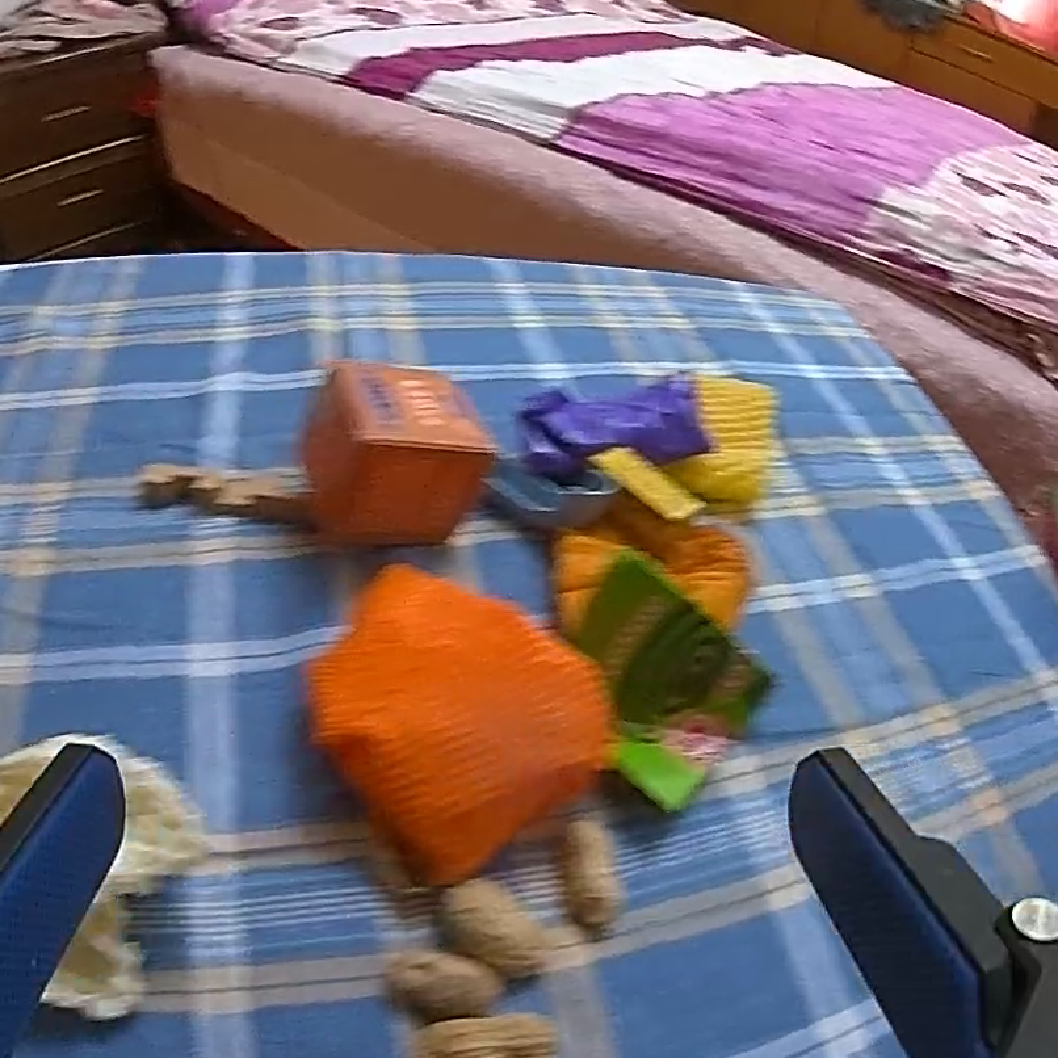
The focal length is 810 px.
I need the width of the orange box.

6.4 centimeters.

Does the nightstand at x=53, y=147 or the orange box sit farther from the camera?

The nightstand.

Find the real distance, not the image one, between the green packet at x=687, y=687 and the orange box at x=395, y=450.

11.4 centimeters.

